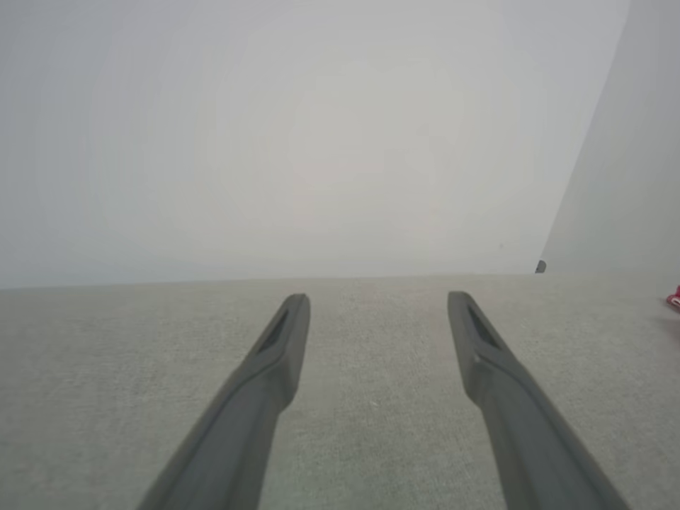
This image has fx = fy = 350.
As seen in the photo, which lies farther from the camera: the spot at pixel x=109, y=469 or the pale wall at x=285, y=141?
The pale wall at x=285, y=141

